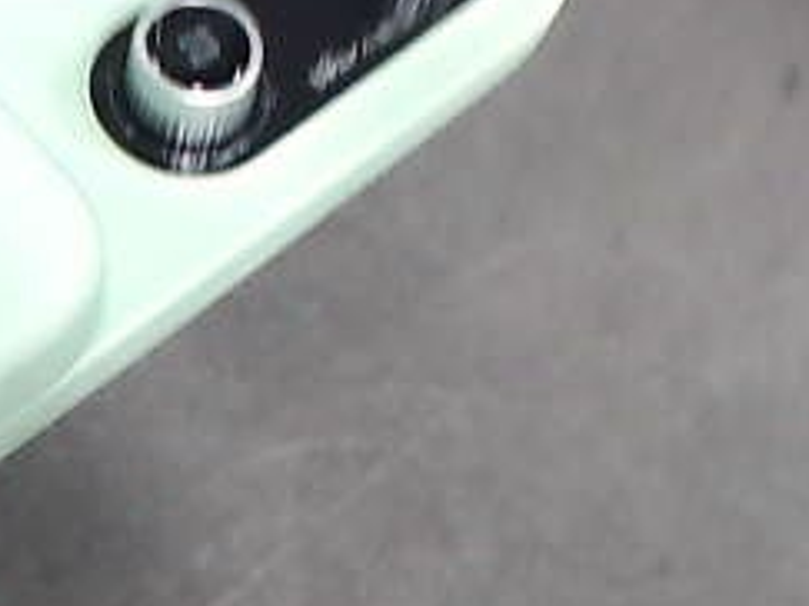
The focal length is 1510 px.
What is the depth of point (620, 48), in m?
0.484
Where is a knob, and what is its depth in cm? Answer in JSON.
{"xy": [198, 48], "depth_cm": 37.1}
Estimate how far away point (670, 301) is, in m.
0.450
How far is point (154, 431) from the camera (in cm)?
41.1
